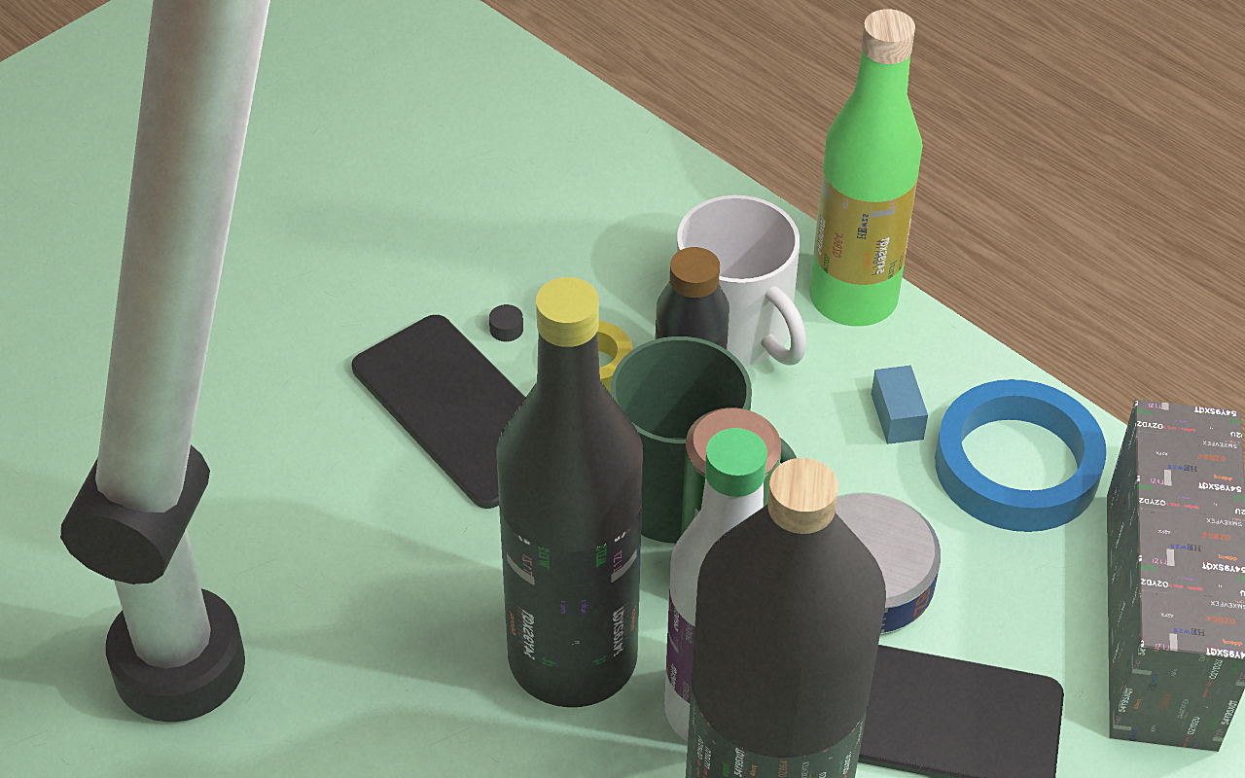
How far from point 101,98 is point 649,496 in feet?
1.841

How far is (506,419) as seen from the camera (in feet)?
4.446

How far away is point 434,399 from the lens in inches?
53.77

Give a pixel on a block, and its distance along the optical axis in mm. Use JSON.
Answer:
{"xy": [899, 405], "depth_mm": 1345}

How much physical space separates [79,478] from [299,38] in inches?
17.02

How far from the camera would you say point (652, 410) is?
1.327 m

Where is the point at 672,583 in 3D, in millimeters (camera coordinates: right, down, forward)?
(26, 102, 1125)

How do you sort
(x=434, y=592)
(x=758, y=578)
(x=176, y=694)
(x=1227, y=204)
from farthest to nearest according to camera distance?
(x=1227, y=204)
(x=434, y=592)
(x=176, y=694)
(x=758, y=578)

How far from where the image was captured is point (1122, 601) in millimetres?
1221

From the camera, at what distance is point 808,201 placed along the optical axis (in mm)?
2463

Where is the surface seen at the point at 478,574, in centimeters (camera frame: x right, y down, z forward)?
(-8.7, 11.1, 128.7)

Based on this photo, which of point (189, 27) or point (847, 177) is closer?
point (189, 27)

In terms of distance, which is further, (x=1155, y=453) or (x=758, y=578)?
(x=1155, y=453)

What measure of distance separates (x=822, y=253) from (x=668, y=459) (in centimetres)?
22.2

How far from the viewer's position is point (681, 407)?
1330 mm

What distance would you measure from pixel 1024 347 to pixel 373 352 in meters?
1.103

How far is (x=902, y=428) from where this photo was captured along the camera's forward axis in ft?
4.415

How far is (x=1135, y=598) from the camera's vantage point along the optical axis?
1.179 metres
